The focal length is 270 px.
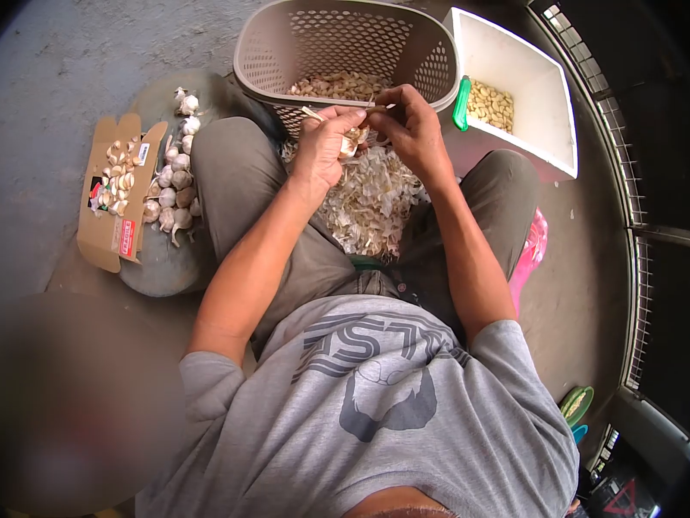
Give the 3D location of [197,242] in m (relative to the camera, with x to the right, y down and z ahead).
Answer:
(-0.325, -0.039, 0.520)

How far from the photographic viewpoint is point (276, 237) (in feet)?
1.063

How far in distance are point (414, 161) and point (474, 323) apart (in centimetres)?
23.8

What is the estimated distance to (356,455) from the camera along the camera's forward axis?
16.4 centimetres

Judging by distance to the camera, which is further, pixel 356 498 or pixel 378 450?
pixel 378 450

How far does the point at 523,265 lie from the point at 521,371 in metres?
0.475

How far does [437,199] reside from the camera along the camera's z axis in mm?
331

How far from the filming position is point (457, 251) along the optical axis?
336 mm

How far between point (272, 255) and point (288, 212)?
0.189 ft

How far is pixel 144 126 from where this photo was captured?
456 millimetres

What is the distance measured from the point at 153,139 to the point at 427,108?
1.729 ft

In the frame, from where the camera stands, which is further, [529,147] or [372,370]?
[529,147]

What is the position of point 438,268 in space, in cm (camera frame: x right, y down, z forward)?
(15.3, 1.4, 41.3)

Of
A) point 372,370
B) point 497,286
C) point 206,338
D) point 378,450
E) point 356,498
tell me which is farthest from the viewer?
point 497,286

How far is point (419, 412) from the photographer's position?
200mm

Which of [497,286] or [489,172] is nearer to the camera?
[497,286]

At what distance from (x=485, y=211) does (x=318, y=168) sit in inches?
10.36

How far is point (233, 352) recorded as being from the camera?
0.969 feet

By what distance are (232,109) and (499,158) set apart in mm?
551

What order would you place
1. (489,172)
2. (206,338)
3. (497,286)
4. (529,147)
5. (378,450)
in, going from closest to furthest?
1. (378,450)
2. (206,338)
3. (497,286)
4. (489,172)
5. (529,147)

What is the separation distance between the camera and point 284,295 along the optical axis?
0.378 metres

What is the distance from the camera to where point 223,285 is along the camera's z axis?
0.308 m

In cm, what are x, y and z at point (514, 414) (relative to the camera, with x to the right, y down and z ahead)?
(16.3, 14.3, 17.9)
